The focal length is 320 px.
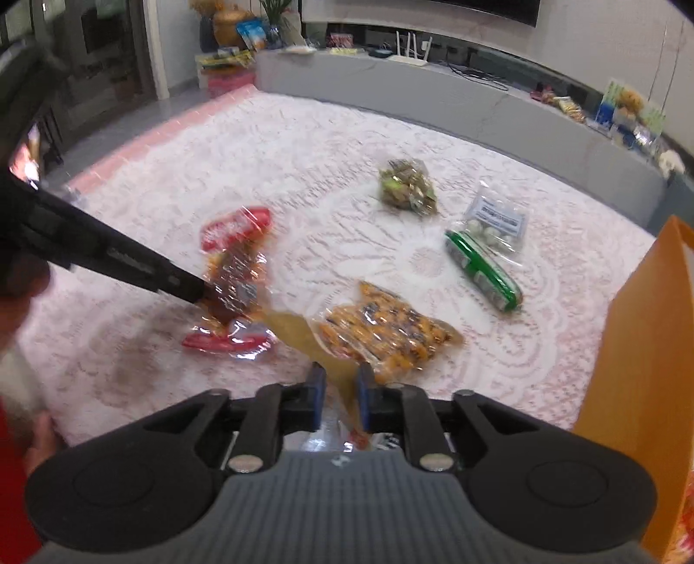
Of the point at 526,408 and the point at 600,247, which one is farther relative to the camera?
the point at 600,247

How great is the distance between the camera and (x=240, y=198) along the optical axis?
320mm

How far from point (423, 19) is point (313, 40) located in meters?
0.73

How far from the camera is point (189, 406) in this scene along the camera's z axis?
0.257ft

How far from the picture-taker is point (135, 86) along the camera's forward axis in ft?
6.11

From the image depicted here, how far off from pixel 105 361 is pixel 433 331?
0.774 feet

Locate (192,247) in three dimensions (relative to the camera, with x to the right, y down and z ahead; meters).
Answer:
(-0.137, -0.042, 0.272)

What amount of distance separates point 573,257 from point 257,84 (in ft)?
7.11

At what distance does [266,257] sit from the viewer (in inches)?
10.43

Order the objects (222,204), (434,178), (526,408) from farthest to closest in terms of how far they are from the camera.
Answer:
(434,178), (222,204), (526,408)

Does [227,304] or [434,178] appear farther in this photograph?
[434,178]

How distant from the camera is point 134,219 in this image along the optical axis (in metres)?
0.30

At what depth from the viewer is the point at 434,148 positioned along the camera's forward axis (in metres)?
0.41

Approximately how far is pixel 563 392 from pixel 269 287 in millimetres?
235

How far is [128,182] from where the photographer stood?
35.2 centimetres

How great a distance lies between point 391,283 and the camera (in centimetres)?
24.9

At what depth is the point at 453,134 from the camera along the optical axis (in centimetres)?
144.6

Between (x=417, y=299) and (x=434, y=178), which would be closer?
(x=417, y=299)

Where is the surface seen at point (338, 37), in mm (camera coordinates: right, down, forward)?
(-30, -1579, 1558)

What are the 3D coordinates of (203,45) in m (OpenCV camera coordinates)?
(-1.058, -1.864, 1.753)

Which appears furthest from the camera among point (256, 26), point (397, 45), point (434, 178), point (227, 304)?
point (256, 26)

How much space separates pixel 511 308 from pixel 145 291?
0.29 meters

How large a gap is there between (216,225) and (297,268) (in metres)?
0.09
